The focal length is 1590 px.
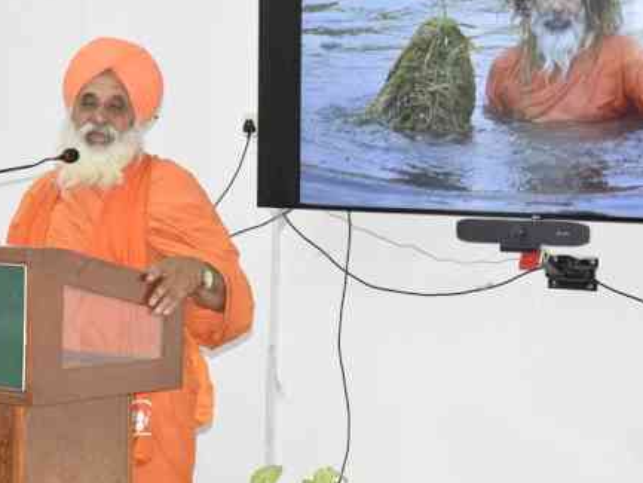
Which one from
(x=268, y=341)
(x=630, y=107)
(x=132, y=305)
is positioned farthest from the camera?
(x=268, y=341)

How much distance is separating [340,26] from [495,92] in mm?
508

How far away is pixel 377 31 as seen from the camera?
4501 mm

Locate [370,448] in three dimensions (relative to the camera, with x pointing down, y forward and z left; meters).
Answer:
(0.62, 4.77, -0.15)

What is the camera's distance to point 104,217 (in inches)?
141

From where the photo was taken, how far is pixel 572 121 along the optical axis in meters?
4.22

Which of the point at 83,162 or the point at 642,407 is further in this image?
the point at 642,407

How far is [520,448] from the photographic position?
177 inches

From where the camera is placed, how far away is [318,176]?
4623mm

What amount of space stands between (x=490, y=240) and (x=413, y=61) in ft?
1.83

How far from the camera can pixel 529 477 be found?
449 cm

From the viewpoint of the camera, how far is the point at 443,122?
441 centimetres

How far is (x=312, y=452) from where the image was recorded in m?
4.88

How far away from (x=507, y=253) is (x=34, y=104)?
1918mm

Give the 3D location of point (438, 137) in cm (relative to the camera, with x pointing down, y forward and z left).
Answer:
(-29, 442, -32)

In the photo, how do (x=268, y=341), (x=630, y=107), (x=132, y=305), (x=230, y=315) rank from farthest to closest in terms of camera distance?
(x=268, y=341), (x=630, y=107), (x=230, y=315), (x=132, y=305)

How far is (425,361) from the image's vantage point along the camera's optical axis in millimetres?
4668

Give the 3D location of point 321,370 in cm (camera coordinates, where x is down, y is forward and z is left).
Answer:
(40, 487, 0)

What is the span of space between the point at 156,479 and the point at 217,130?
190cm

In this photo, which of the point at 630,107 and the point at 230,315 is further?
the point at 630,107

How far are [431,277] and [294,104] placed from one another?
641 millimetres

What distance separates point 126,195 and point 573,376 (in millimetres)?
1482

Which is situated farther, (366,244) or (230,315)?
(366,244)
